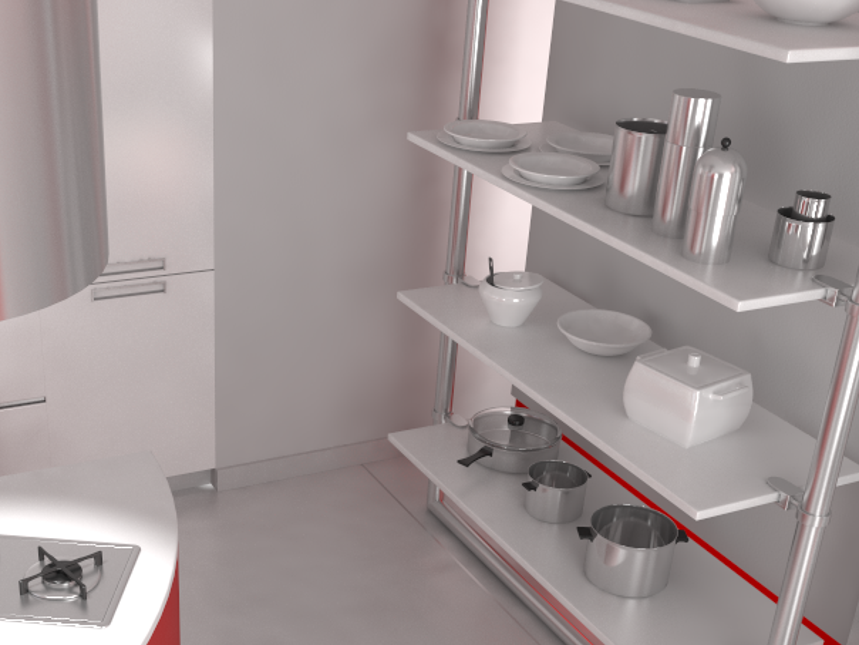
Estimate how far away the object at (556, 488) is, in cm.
383.5
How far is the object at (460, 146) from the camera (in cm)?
370.8
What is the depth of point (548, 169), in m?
3.376
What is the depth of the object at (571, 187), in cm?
340.3
